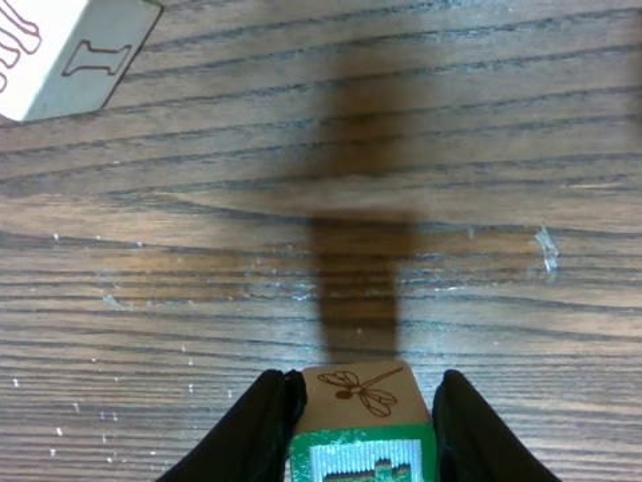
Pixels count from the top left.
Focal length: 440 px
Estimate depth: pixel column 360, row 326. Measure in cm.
13.0 centimetres
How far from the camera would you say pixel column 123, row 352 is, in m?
0.142 metres
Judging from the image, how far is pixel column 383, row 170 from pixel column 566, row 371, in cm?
8.5 centimetres
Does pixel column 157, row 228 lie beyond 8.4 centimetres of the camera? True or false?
true
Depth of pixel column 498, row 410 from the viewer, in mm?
136 millimetres
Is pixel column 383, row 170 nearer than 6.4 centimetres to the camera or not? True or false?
false
